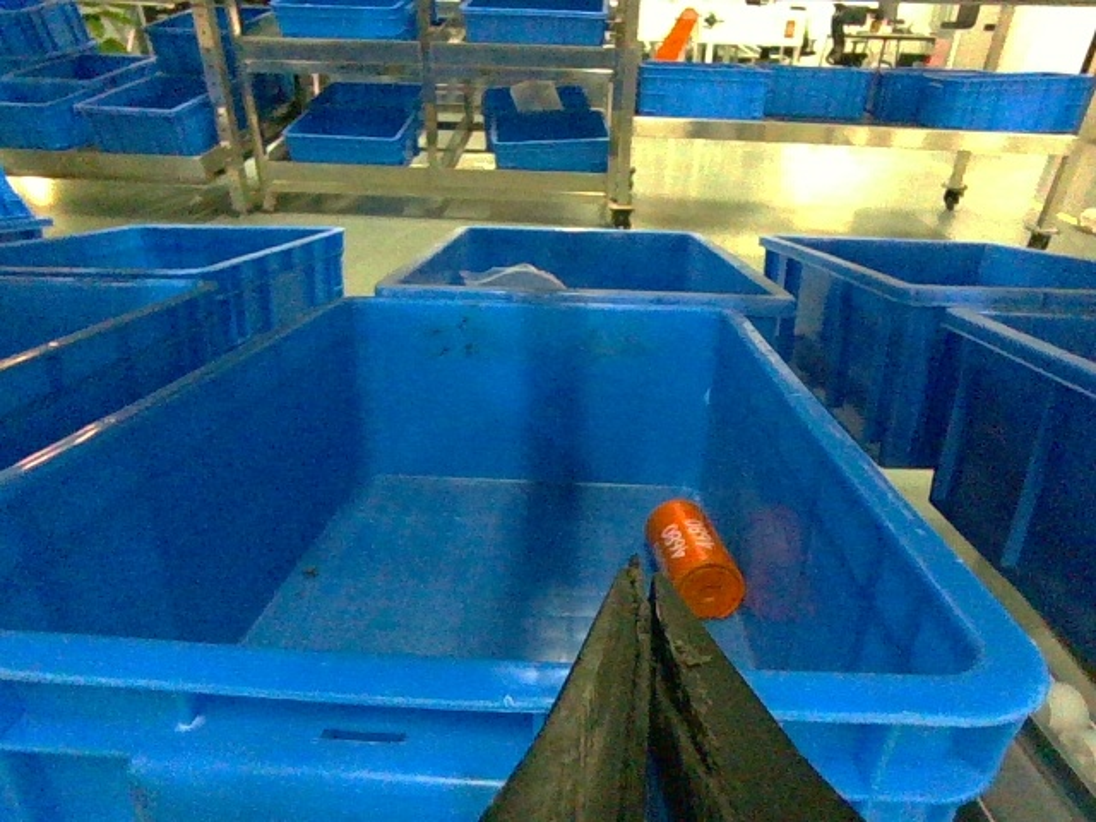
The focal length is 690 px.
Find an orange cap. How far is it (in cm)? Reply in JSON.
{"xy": [690, 552], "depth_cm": 43.0}
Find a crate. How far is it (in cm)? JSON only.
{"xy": [874, 298], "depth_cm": 65.6}
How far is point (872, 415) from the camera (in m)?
0.659
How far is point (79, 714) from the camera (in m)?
0.162
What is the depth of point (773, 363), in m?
0.407
